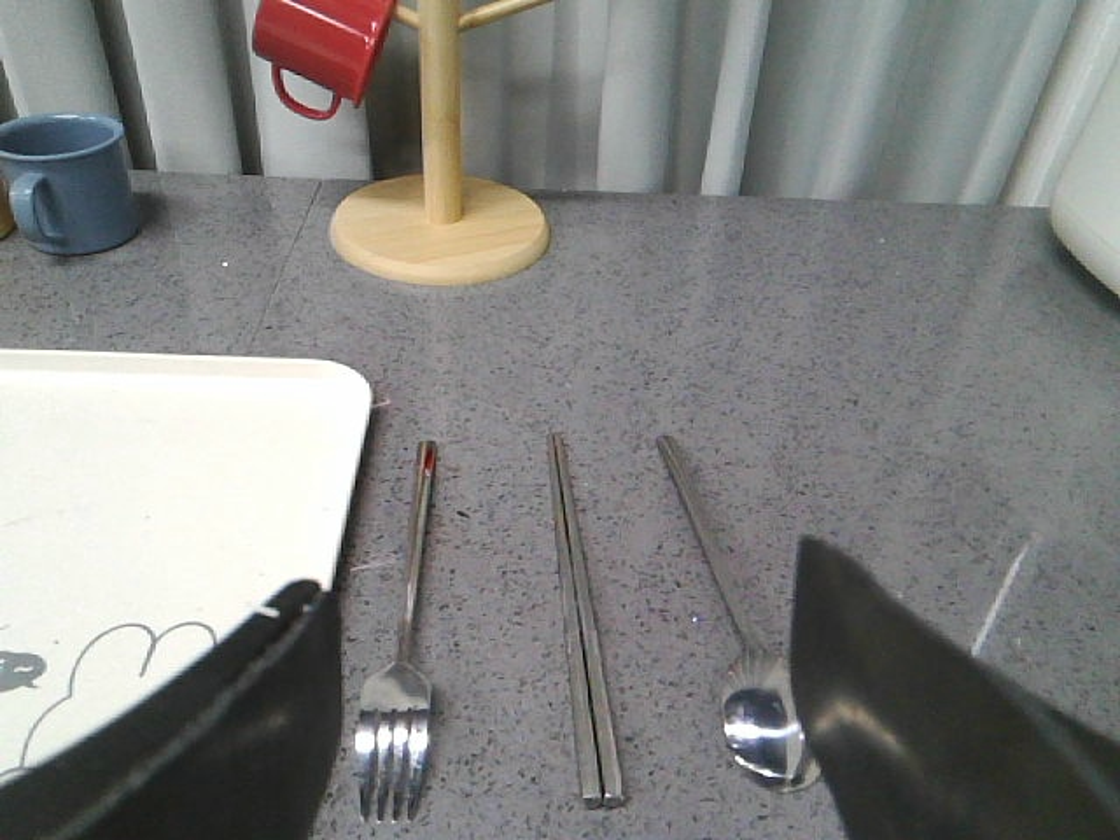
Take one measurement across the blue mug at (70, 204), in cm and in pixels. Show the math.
Physical size ≈ 9.1 cm
Edge pixels: (55, 115), (79, 253)
Apparent size = √((79 - 55)² + (253 - 115)²) = 140 px
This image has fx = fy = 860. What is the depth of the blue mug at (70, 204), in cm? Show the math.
Distance = focal length · physical size / apparent size = 860 · 9.1 / 140 = 55.9 cm
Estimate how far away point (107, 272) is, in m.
0.53
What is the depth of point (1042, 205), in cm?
69.6
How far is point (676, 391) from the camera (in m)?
0.47
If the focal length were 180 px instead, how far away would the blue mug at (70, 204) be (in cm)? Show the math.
Distance = focal length · physical size / apparent size = 180 · 9.1 / 140 = 11.7 cm
